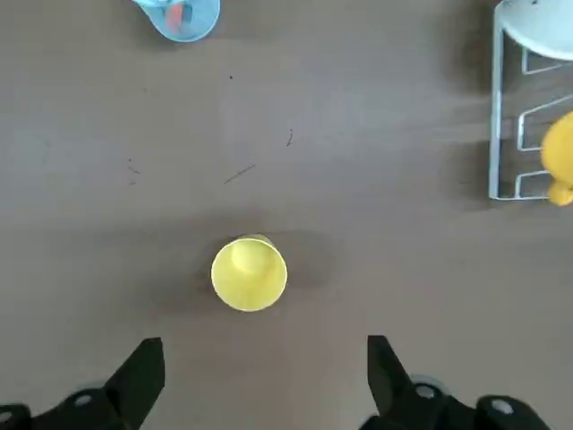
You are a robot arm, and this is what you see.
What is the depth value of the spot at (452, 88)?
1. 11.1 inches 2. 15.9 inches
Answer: 2
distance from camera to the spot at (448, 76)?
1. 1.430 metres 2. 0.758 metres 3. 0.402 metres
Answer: 3
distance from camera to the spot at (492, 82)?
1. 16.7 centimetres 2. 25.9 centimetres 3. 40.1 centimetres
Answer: 3
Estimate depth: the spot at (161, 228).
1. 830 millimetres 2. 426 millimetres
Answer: 2
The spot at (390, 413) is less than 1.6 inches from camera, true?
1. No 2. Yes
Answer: 1
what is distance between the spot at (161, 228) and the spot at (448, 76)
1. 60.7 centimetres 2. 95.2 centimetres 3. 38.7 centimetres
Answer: 3
